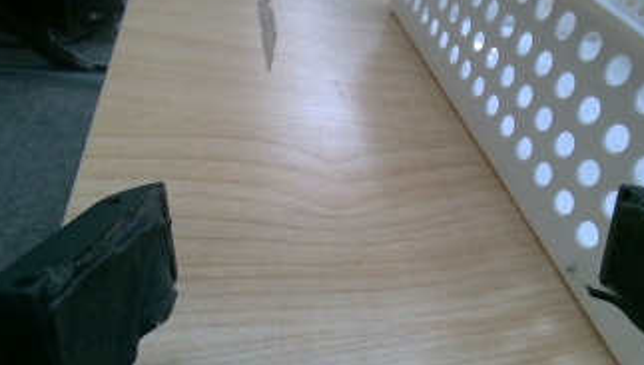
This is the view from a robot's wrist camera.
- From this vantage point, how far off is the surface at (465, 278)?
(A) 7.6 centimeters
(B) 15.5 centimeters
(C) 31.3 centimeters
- (B) 15.5 centimeters
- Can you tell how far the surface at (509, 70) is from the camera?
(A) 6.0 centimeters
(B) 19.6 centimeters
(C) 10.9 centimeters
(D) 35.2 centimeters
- (B) 19.6 centimeters
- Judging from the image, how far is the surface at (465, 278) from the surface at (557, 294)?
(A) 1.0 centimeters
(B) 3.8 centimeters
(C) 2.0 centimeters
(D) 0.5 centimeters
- (B) 3.8 centimeters
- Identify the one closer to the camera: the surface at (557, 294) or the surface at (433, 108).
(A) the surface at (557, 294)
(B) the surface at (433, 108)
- (A) the surface at (557, 294)
